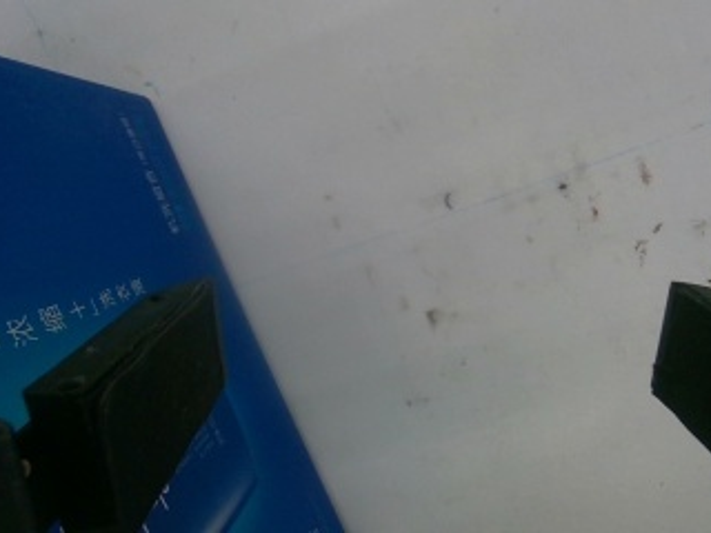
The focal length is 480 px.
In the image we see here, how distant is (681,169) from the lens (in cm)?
18.1

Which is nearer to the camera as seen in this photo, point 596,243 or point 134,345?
point 134,345

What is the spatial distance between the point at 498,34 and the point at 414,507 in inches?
8.46

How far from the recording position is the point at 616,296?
195 millimetres

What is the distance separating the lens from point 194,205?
0.216 meters

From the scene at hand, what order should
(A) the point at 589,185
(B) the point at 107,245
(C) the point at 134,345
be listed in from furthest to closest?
(A) the point at 589,185 > (B) the point at 107,245 > (C) the point at 134,345

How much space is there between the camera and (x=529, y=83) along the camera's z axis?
184mm

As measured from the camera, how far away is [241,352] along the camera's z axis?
8.28 inches

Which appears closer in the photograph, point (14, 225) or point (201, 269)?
point (14, 225)

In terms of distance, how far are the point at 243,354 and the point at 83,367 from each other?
0.486ft

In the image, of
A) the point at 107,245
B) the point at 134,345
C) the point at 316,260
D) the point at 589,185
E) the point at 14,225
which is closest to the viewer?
the point at 134,345

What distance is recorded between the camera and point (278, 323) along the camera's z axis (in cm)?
22.4

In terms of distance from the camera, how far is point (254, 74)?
7.99 inches

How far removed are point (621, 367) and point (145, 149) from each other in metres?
0.217

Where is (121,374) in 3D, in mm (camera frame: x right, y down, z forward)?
(-30, 14, 65)

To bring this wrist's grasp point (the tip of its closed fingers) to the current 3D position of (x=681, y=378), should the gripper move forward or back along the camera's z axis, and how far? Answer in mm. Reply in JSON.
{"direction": "back", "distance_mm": 33}

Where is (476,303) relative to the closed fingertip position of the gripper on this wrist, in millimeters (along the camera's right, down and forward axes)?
(35, 8, 94)

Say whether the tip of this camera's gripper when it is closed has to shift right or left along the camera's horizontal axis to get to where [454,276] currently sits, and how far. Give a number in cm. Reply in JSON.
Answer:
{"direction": "right", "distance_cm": 2.5}

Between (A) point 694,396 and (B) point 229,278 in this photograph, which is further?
(B) point 229,278

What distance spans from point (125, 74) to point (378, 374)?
0.563 feet

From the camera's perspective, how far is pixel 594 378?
0.204 metres

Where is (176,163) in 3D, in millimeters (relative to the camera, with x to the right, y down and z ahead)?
(-77, -45, 213)

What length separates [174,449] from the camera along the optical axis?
0.080 meters

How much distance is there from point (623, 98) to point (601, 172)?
0.029m

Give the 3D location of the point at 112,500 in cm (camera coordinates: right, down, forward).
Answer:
(-3.1, 3.0, 6.3)

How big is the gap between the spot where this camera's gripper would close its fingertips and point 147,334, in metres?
0.062
